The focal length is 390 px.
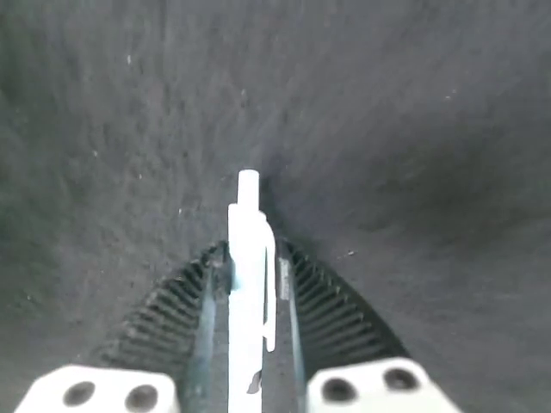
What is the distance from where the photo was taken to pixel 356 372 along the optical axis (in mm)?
78

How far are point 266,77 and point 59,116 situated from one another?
66mm

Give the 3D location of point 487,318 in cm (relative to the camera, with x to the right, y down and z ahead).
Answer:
(8.2, 4.4, 14.8)

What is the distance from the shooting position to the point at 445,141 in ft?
0.37

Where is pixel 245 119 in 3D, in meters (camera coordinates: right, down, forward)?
(-0.007, -0.025, 0.116)

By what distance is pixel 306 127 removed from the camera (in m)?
0.12

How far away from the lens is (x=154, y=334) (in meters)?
0.09

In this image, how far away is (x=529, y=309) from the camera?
0.14m

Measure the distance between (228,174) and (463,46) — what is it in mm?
75

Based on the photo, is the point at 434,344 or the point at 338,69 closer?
the point at 338,69

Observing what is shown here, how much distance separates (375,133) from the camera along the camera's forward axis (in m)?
0.11

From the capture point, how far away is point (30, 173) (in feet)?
0.44

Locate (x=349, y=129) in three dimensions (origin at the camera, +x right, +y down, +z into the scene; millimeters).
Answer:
(23, -22, 114)

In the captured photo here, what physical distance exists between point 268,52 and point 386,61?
31 millimetres

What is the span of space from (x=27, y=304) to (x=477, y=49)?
19.4 centimetres

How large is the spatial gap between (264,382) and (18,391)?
14.0cm

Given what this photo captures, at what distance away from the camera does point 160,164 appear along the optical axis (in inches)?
5.03

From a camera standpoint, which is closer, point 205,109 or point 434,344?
point 205,109

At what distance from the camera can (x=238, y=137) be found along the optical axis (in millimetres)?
120

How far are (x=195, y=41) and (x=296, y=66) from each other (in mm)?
28
